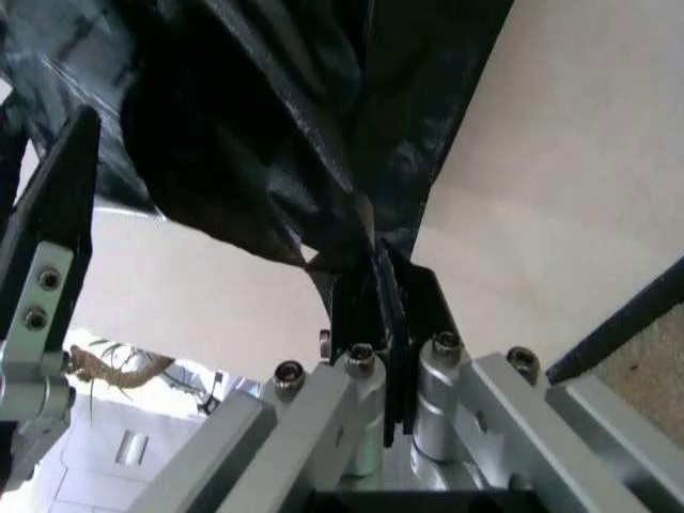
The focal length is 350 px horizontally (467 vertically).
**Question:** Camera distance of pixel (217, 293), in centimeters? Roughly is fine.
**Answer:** Depth: 52 cm.

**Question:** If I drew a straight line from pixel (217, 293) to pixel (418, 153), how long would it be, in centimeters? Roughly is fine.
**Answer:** Around 36 cm, point to point.

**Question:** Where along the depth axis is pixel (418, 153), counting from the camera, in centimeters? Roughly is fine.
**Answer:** Approximately 29 cm.

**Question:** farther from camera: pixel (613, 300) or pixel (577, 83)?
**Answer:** Pixel (613, 300) lies farther out.

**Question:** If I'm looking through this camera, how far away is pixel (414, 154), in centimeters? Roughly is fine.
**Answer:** Approximately 29 cm.

